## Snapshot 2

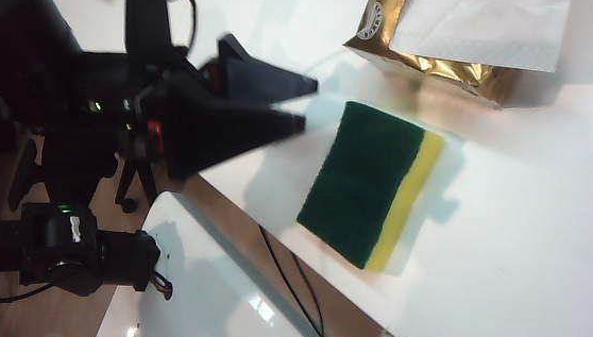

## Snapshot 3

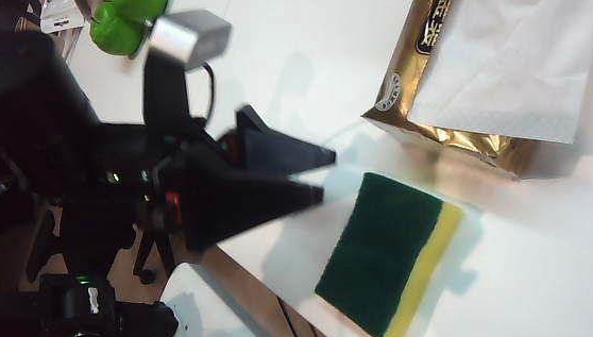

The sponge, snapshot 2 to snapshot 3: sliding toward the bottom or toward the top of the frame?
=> toward the bottom
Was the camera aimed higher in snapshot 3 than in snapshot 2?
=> yes
